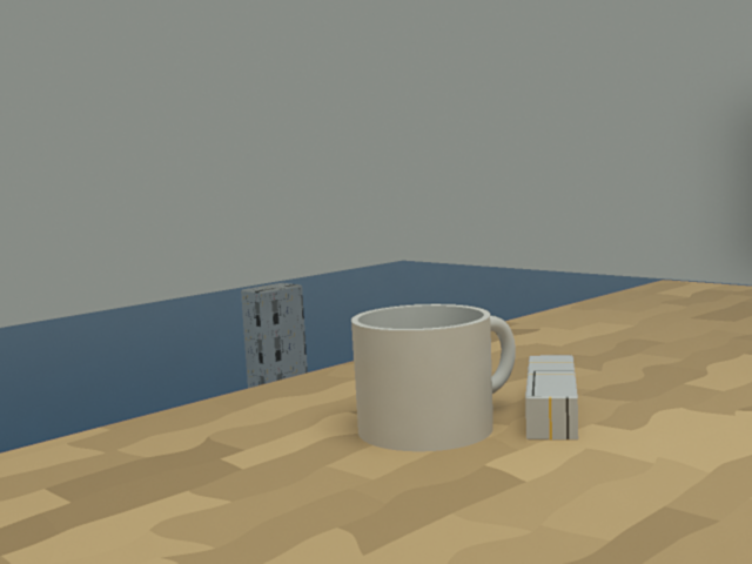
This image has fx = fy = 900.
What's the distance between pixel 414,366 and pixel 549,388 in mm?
about 92 mm
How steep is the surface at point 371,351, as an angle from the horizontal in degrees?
about 90°
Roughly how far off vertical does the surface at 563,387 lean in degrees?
about 90°
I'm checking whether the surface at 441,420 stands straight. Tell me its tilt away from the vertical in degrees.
about 0°
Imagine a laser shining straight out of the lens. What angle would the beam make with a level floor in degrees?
about 8°
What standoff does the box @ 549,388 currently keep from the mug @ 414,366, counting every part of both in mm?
about 10 mm
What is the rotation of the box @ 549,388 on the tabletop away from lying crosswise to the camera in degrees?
about 79°
